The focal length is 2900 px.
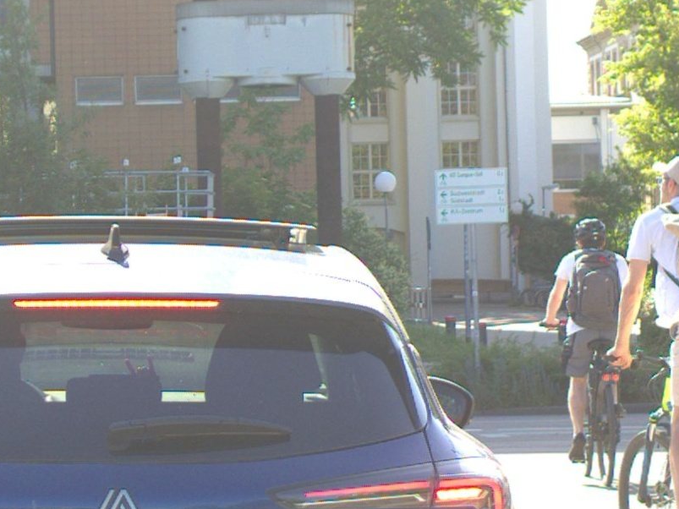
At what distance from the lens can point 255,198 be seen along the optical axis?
6389cm

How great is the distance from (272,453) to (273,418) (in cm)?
10

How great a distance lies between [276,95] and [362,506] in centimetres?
6202

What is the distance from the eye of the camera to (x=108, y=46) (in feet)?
260

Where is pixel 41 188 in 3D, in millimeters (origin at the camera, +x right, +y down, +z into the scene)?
(-4215, -932, 40921)

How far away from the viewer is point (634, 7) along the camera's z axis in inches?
3140

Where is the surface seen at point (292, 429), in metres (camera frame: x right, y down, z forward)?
(-0.09, 0.32, 5.29)

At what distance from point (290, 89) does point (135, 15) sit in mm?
12875

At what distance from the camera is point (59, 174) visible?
4091 centimetres

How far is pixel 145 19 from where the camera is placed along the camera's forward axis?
79.4 meters

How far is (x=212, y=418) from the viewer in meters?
5.44

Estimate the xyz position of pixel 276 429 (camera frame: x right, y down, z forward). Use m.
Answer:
(-0.12, 0.32, 5.40)

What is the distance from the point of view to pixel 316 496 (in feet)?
17.7

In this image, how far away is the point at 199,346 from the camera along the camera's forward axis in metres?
5.60

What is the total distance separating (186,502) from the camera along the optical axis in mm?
5352
